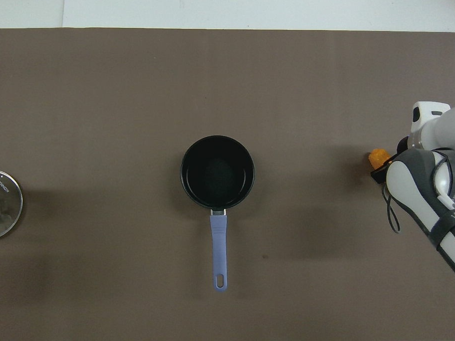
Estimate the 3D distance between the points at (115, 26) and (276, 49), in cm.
44.2
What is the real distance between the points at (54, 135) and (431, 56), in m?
1.029
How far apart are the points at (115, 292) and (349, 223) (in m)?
0.605
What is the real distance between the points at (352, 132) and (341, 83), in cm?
13.7
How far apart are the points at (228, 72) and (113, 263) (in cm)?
57.4
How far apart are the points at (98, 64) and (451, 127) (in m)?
0.804
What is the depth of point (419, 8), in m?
0.950
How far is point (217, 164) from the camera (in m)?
0.884
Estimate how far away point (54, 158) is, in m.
0.871
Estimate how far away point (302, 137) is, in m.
0.894
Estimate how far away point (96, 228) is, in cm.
85.5
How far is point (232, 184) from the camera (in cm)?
87.1
